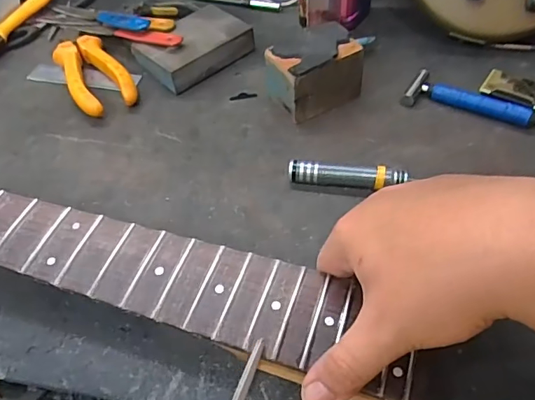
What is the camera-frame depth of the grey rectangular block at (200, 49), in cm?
48.6
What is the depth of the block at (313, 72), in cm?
42.4
